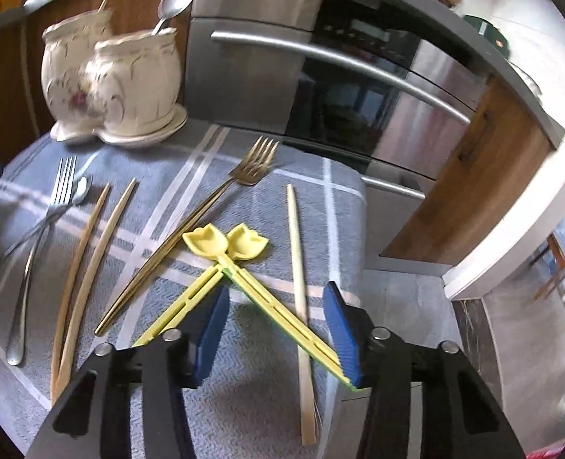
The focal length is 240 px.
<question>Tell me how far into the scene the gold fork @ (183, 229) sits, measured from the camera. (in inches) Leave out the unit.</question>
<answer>5.9</answer>
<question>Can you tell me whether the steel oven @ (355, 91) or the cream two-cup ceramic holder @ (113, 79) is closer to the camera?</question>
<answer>cream two-cup ceramic holder</answer>
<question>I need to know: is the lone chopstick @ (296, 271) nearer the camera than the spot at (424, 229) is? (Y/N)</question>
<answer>Y.</answer>
